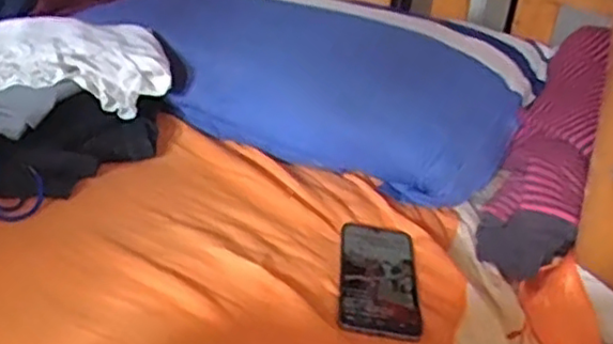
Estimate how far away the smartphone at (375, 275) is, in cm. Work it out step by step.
Edges: (380, 227), (380, 336)
Real span across the line of sight ≈ 10.8 cm
Apparent span = 336 − 227 = 109 px
Focal length ≈ 700 px
Depth = focal length × real span ÷ apparent span = 700 × 10.8 ÷ 109 = 69.4 cm
